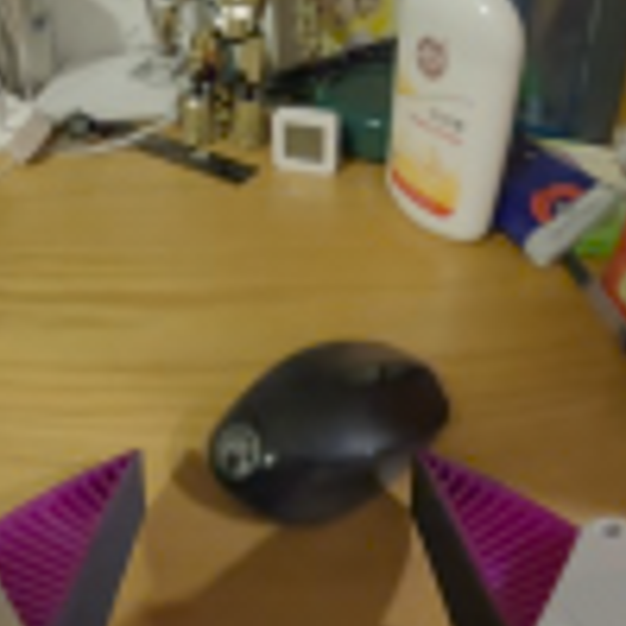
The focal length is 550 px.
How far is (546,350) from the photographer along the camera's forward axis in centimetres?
26.0

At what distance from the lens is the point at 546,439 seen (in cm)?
22.5

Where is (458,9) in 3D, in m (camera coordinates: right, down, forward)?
(0.073, -0.142, 0.230)

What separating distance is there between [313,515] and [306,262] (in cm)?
15.5

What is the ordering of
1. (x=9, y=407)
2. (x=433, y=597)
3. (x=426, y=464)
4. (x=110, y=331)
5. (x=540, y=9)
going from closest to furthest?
(x=426, y=464) < (x=433, y=597) < (x=9, y=407) < (x=110, y=331) < (x=540, y=9)

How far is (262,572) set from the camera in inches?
7.30

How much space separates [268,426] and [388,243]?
0.164 m

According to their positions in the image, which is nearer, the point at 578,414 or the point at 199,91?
the point at 578,414

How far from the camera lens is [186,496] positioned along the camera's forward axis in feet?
0.678

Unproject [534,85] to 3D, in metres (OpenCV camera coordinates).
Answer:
(0.175, -0.170, 0.379)

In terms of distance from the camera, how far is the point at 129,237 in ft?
1.054

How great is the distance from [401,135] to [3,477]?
0.275 meters

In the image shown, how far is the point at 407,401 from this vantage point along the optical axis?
206 mm

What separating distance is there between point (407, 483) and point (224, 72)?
12.31 inches

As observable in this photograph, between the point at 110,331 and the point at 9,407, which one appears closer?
the point at 9,407

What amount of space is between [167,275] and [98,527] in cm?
20.1

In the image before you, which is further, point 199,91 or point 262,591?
point 199,91

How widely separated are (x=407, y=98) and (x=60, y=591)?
0.925ft

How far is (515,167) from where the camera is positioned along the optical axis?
0.331 meters

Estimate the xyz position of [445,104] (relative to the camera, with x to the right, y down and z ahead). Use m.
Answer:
(0.070, -0.105, 0.266)

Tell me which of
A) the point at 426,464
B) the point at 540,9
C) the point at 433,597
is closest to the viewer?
the point at 426,464

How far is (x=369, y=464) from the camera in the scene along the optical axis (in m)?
0.189

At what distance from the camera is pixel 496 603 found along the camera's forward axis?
0.088 meters
